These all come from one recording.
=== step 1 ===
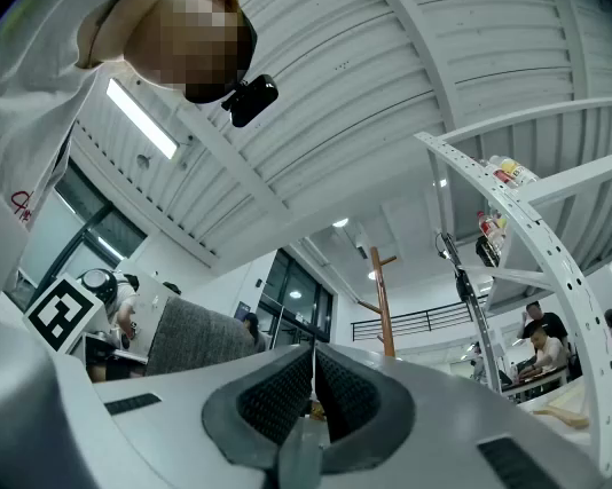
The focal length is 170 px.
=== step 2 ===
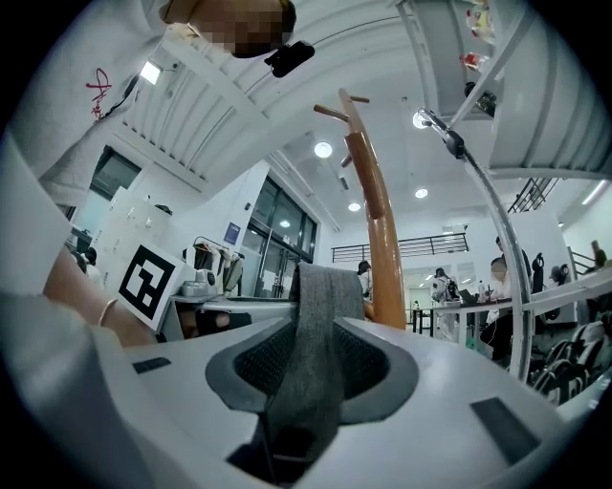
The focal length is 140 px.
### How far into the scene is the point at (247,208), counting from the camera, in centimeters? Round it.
324 centimetres

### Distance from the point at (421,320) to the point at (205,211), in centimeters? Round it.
531 centimetres

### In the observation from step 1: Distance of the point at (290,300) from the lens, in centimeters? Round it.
456 centimetres

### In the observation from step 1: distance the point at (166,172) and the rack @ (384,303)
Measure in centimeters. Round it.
283 centimetres

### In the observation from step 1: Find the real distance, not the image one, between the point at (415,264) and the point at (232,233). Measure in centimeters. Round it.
553 centimetres

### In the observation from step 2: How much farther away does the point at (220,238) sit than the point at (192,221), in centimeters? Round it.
43 centimetres

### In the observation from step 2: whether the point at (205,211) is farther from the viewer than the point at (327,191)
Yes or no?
No

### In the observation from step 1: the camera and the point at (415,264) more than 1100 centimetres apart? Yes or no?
No

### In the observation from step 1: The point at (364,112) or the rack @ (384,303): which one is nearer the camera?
The rack @ (384,303)

